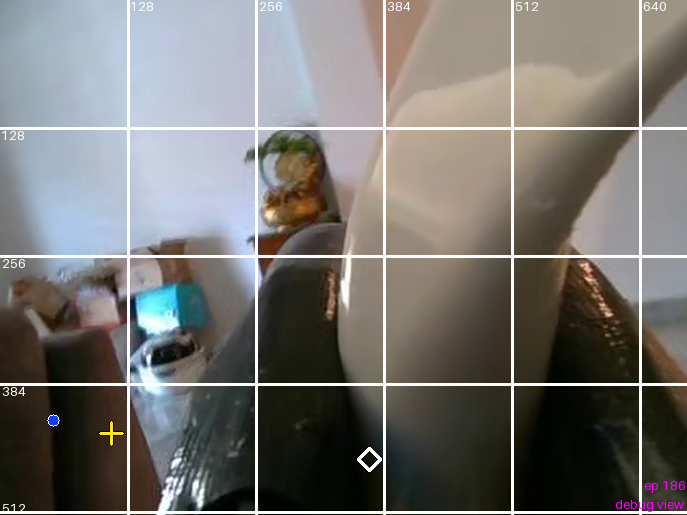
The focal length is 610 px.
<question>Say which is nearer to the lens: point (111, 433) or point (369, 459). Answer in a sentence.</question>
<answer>Comparing how far point (111, 433) and point (369, 459) are from the camera, the nearer is point (369, 459).</answer>
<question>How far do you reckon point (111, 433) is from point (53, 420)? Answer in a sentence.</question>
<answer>distance from point (111, 433) to point (53, 420) is roughly 8.5 cm</answer>
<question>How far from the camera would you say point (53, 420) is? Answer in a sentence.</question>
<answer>Relative to the camera, point (53, 420) sits at a depth of 83.6 cm.</answer>
